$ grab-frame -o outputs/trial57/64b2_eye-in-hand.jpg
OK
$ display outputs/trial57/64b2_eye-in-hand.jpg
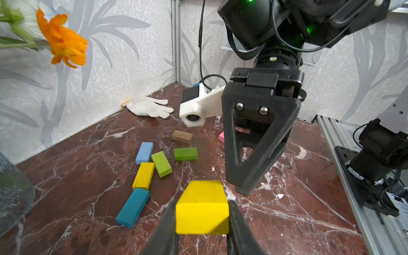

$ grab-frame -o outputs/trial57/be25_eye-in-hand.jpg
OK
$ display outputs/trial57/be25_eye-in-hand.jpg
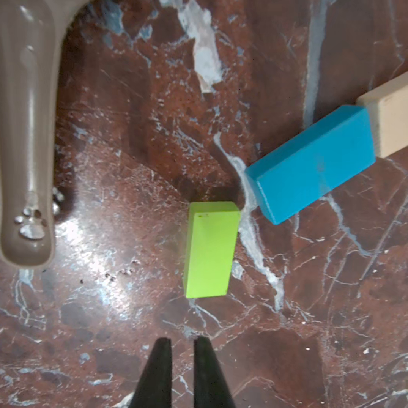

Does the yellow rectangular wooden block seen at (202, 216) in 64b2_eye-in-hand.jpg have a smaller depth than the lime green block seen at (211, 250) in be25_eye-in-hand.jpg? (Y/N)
Y
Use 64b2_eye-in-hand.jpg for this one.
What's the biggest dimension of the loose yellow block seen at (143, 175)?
~5.7 cm
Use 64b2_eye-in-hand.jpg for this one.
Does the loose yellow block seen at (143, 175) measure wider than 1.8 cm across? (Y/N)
Y
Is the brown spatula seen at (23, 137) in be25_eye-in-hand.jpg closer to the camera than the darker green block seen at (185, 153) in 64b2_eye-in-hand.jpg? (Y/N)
Y
